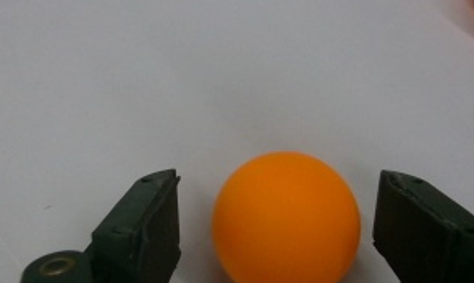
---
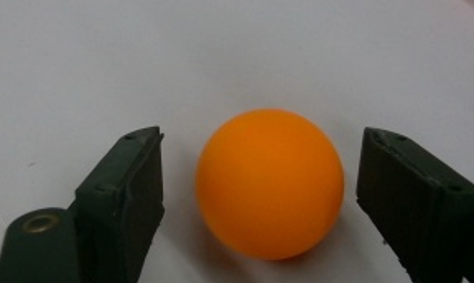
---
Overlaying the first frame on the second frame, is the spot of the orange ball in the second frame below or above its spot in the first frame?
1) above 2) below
1)
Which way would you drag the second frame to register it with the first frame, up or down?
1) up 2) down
2)
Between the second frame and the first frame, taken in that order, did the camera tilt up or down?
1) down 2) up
2)
